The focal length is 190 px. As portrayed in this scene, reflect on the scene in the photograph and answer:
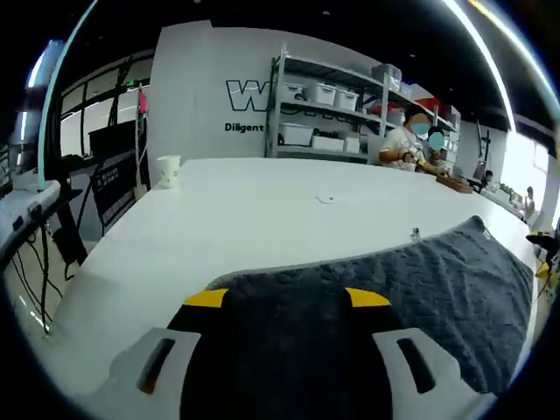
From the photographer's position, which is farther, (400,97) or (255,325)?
(400,97)

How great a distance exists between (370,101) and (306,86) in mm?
1437

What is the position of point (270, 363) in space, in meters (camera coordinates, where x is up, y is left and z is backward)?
(-0.112, 0.009, -0.101)

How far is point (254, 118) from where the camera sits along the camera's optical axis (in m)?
2.299

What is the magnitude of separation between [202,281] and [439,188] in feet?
3.844

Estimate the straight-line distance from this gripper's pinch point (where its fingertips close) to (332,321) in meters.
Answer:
0.069

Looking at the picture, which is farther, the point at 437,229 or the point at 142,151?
the point at 142,151

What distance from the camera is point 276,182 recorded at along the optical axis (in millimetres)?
528

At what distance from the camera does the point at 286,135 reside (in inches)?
84.76

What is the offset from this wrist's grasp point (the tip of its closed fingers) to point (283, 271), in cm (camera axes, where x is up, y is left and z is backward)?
(-1.9, -0.2, -7.5)

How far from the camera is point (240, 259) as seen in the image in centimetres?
22.1

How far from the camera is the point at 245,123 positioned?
90.54 inches

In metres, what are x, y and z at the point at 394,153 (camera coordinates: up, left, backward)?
(0.481, -0.948, -1.335)

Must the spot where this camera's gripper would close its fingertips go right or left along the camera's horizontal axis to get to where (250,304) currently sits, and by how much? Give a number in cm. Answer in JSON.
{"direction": "left", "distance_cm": 2.8}

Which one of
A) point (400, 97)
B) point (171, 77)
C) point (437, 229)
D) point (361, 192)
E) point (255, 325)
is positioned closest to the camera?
point (255, 325)

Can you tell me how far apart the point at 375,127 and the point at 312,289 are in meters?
3.216

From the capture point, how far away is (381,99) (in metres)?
2.410

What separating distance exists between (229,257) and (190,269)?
0.174ft

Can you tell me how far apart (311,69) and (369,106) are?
1.303m

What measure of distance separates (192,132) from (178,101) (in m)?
0.506

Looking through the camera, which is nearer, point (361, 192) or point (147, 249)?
point (147, 249)

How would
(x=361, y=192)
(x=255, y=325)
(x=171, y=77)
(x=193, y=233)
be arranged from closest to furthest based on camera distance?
(x=255, y=325) → (x=193, y=233) → (x=361, y=192) → (x=171, y=77)

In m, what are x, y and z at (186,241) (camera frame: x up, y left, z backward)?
(-0.047, 0.140, -0.240)

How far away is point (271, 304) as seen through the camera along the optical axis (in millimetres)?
155

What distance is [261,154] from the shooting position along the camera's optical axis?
2527 mm

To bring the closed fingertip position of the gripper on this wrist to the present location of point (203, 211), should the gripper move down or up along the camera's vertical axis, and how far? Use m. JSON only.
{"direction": "up", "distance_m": 0.048}

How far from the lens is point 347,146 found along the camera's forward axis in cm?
241.9
